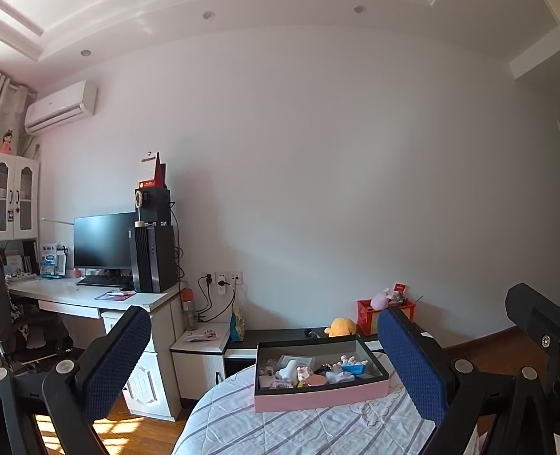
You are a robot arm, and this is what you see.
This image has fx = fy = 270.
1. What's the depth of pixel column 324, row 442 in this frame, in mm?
358 mm
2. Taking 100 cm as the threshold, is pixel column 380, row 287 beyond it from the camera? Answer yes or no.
yes
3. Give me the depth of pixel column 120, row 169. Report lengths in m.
1.694 m
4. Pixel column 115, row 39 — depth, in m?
1.463 m
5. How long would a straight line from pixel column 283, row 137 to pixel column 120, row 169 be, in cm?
117.9 cm
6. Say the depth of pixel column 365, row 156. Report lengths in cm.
170.3 cm
